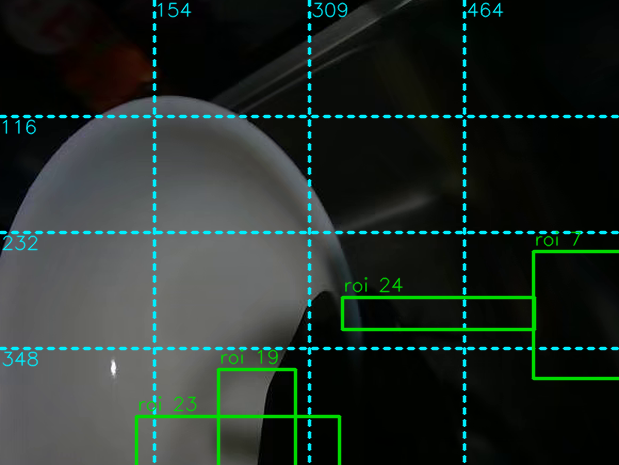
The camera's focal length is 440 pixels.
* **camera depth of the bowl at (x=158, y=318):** 15.0 cm.
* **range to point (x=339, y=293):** 8.5 cm.
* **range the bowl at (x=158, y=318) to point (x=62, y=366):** 3.7 cm.
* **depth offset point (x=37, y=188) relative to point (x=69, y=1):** -30.8 cm.
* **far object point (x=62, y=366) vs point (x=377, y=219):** Point (x=377, y=219).
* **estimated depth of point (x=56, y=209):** 13.8 cm.
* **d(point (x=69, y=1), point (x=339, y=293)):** 50.4 cm.
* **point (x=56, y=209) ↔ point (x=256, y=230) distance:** 6.7 cm.
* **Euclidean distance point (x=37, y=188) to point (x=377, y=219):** 41.3 cm.
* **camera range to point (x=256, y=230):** 12.6 cm.
